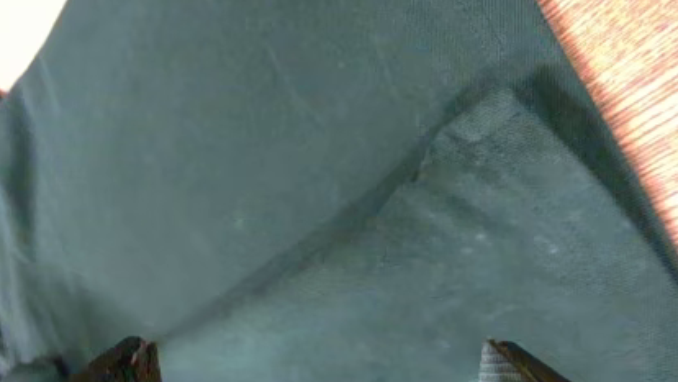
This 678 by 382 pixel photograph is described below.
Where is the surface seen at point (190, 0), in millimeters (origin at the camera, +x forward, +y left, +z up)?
(242, 69, 89)

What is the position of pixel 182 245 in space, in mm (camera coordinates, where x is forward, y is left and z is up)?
(290, 86, -29)

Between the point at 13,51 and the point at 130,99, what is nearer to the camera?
the point at 130,99

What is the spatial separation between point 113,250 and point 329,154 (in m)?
0.191

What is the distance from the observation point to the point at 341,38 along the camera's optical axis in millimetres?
200

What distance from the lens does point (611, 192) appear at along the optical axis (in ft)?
0.520

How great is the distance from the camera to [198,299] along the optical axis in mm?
292

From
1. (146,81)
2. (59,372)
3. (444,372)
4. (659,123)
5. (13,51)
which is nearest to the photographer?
(659,123)

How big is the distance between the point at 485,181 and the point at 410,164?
0.028 m

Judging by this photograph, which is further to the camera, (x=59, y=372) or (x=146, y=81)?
(x=59, y=372)

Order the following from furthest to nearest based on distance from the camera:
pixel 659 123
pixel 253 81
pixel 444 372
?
pixel 253 81 → pixel 444 372 → pixel 659 123

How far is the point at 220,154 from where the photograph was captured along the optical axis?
255mm

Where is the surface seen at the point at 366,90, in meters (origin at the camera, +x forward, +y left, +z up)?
(0.199, -0.010, 0.038)

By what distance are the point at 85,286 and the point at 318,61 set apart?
0.864ft

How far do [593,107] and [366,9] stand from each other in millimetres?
84

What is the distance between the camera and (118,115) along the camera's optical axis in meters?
0.298

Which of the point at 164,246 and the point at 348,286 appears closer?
the point at 348,286

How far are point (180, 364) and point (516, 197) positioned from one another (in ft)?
0.765

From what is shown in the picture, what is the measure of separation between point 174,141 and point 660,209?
0.216m

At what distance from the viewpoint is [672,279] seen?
0.155m

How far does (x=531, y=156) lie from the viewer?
0.170m

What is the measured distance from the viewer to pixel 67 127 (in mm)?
335

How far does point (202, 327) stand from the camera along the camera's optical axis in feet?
0.972
